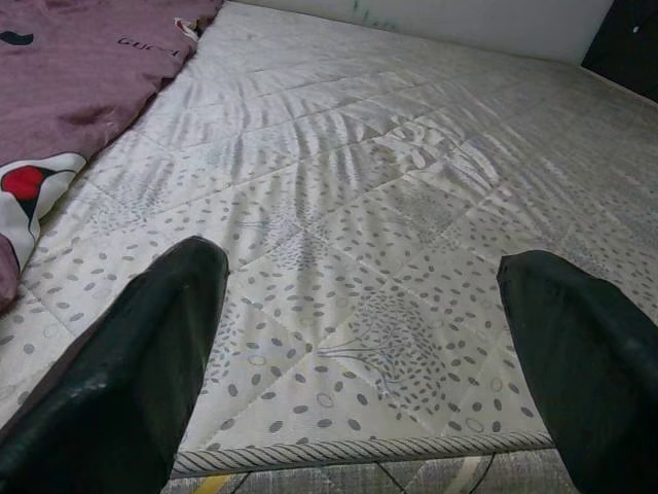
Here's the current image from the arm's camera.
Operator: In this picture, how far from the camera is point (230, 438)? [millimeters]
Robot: about 230 mm
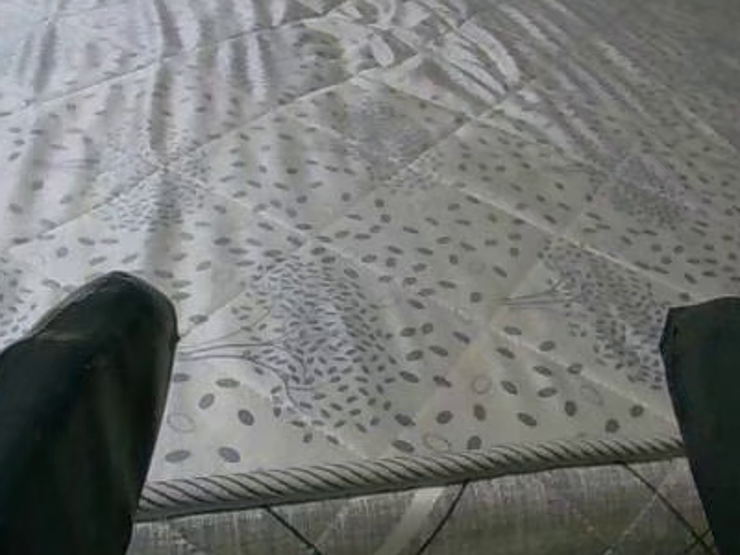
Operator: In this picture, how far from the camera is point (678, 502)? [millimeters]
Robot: about 307 mm
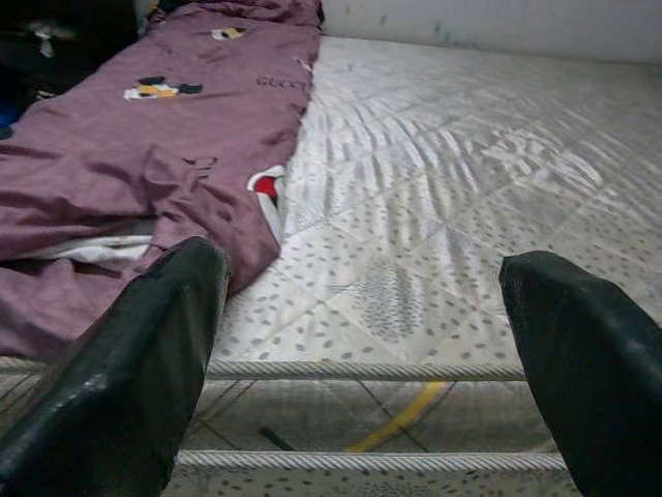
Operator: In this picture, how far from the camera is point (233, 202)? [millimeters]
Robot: about 440 mm
